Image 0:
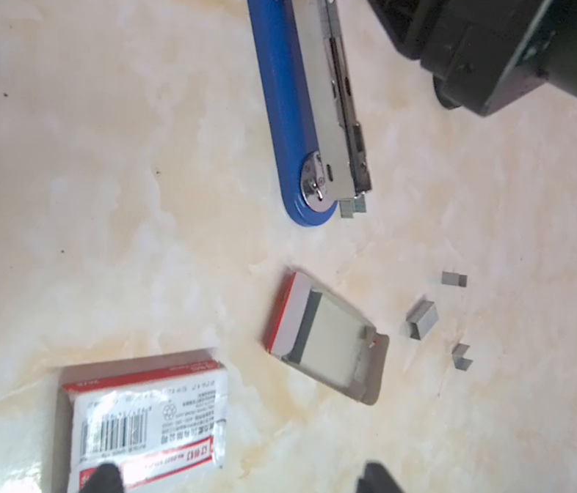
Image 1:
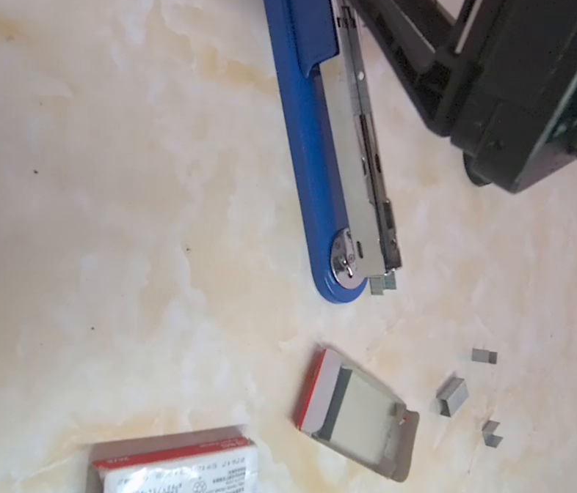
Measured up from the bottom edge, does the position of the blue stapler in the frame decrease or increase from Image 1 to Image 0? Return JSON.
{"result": "increase"}
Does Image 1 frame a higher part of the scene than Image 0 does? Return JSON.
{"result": "yes"}
